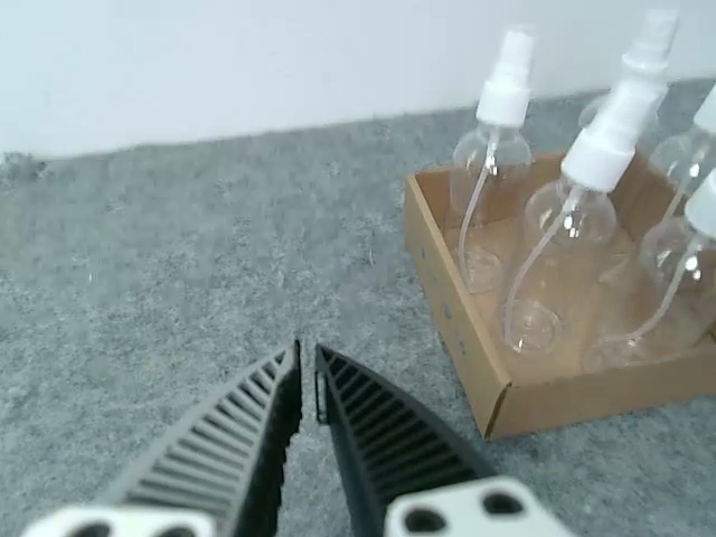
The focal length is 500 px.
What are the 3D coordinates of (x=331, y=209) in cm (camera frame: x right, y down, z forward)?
(-2.0, -5.0, 39.3)

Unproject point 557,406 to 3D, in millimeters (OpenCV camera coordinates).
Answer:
(96, 63, 242)

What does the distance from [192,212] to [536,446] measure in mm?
289

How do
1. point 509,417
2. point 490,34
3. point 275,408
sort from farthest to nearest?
point 490,34
point 509,417
point 275,408

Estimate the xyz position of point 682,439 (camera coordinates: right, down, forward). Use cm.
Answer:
(16.5, 8.4, 25.6)

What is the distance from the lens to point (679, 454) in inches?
9.92

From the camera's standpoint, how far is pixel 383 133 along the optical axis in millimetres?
472

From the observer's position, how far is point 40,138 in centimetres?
47.0

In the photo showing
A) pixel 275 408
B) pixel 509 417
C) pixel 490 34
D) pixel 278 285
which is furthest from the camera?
pixel 490 34

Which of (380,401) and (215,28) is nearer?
(380,401)

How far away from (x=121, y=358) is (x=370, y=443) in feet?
0.808

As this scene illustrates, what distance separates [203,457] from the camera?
0.086 meters

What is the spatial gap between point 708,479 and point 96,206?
1.418ft

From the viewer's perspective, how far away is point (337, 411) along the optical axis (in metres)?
0.105

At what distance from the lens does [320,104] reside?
1.662 ft

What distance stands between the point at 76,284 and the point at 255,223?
0.127 m

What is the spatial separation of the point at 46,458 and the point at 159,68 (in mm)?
336

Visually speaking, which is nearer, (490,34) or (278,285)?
(278,285)

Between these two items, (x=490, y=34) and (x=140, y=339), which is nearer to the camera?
(x=140, y=339)

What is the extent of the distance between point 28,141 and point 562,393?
1.635ft

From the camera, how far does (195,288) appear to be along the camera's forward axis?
336mm

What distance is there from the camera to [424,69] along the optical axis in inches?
19.94

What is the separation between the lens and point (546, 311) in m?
0.308
